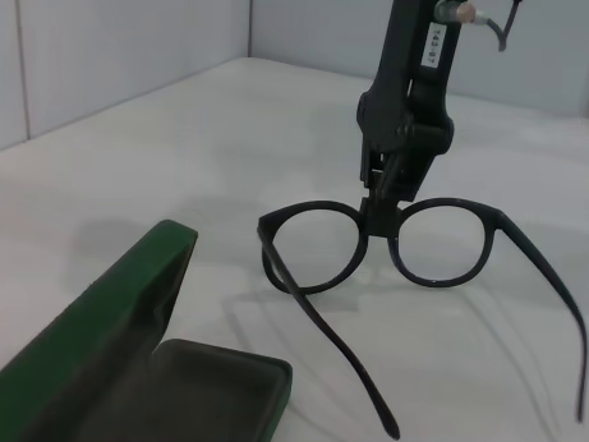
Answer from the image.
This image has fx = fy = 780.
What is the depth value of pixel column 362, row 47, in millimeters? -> 898
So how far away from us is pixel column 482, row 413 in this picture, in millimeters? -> 360
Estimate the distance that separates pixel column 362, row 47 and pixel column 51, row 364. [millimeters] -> 715
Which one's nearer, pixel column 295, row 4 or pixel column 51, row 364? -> pixel column 51, row 364
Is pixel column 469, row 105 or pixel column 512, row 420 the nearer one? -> pixel column 512, row 420
